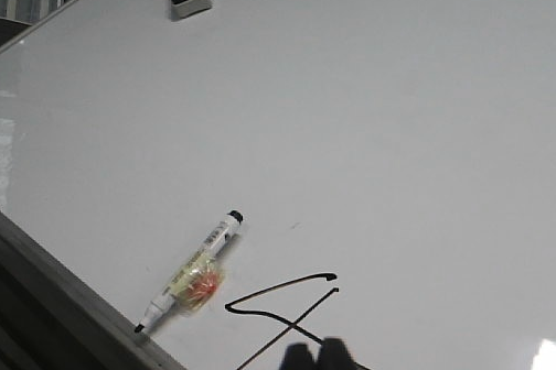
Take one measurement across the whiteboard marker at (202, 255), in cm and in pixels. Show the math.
Real span ≈ 13.4 cm
Edges: (136, 332), (240, 213)
Apparent span = √((240 − 136)² + (332 − 213)²) = 158 px
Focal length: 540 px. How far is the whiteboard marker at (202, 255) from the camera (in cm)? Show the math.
Depth = focal length × real span ÷ apparent span = 540 × 13.4 ÷ 158 = 45.8 cm
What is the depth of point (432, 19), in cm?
62.5
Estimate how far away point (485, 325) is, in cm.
37.7
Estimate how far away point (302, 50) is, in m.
0.655
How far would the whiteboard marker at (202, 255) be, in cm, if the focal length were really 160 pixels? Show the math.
Depth = focal length × real span ÷ apparent span = 160 × 13.4 ÷ 158 = 13.6 cm
